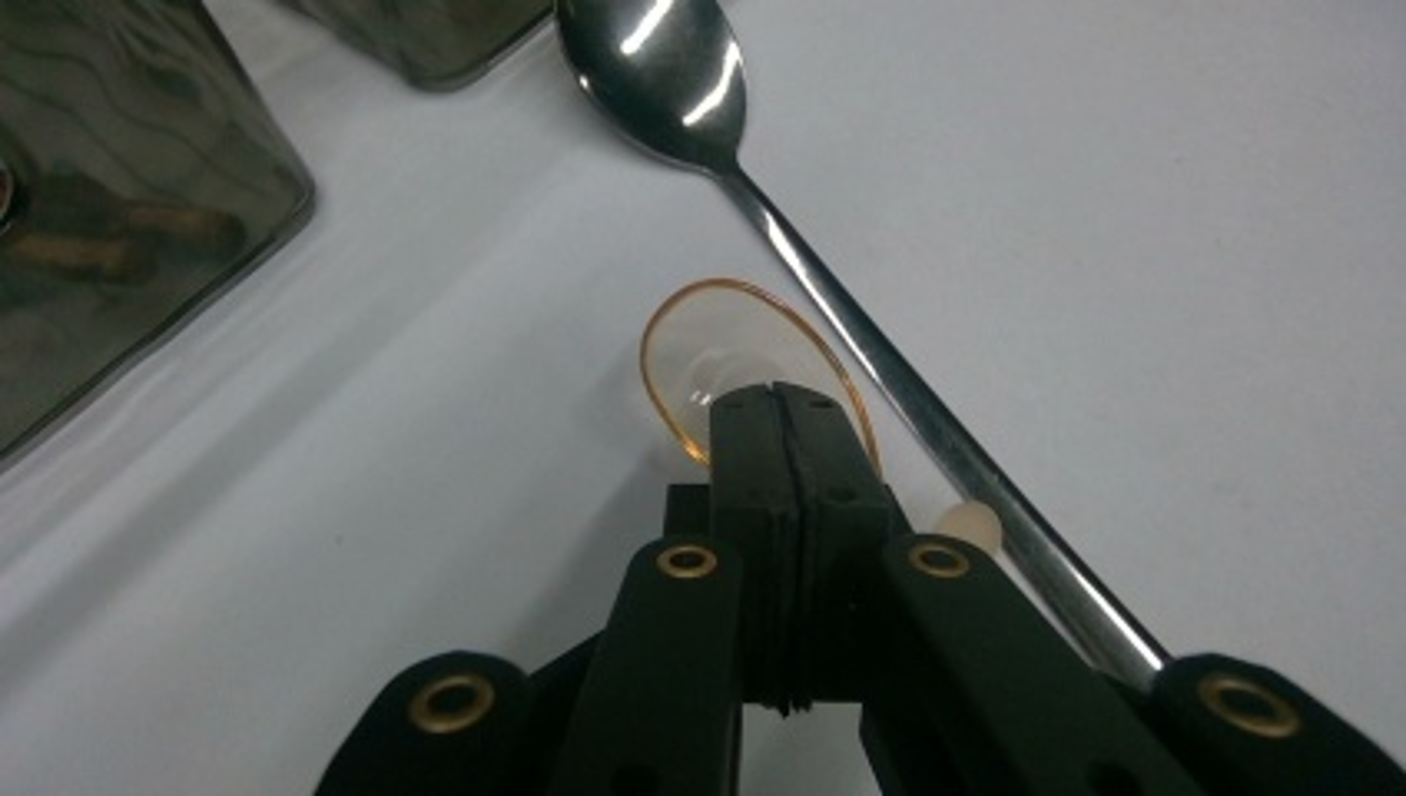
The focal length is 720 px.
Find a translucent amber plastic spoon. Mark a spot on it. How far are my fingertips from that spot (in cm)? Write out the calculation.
Where the fingertips would meet: at (768, 439), depth: about 11.2 cm
Translucent amber plastic spoon: at (731, 356), depth: about 11.1 cm
Forward = object depth - fingertip depth = 11.1 - 11.2 = -0.1 cm
Right of the fingertips: about -0.6 cm
Down from the fingertips: about -1.3 cm
Total distance = sqrt(forward^2 + right^2 + down^2) = sqrt((-0.1)^2 + (-0.6)^2 + (-1.3)^2) = 1.4 cm
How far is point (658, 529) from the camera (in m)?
0.11
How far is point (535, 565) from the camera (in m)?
0.11
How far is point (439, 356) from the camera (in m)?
0.12
